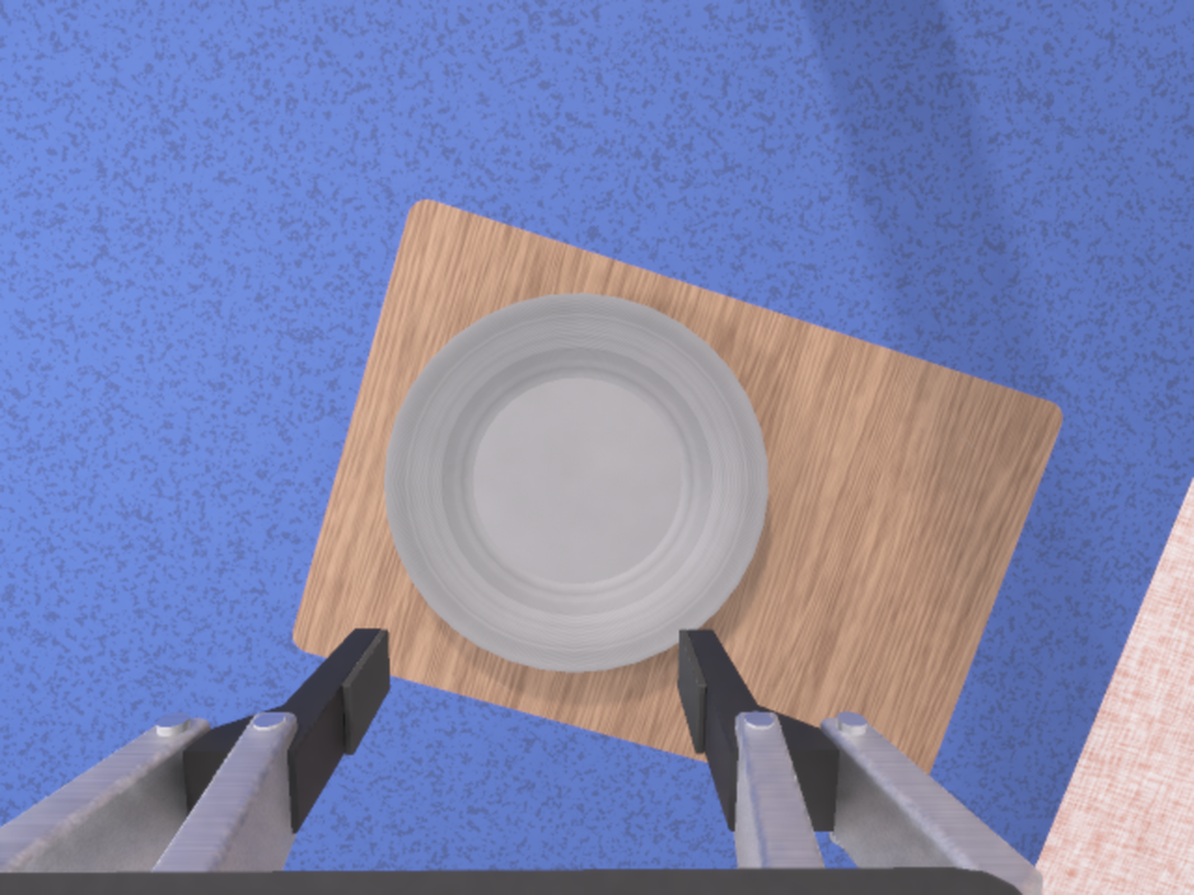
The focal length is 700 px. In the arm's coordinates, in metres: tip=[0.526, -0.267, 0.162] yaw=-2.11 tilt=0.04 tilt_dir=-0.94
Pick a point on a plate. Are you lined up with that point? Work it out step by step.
Plate: at (575, 481)
Spot straight below the gripper: (556, 481)
Offset right in the picture ≈ 0.011 m
Offset up in the picture ≈ -0.001 m
Picture right, in the arm's axes = (cos(yaw), sin(yaw)) = (cos(-2.11), sin(-2.11)) = (-0.513, -0.858)
Picture up, in the arm's axes = (-sin(yaw), cos(yaw)) = (0.858, -0.513)
Move = offset right × picture right + offset up × picture up = 0.011 × (-0.513, -0.858) + (-0.001) × (0.858, -0.513) = (-0.007, -0.009) m
Goal = tip + move = (0.526, -0.267) + (-0.007, -0.009) = (0.519, -0.276) m
Length of the move = √((-0.007)² + (-0.009)²) = 0.011 m
Lined up (within 0.02 m)? 0.011 < 0.02, so yes
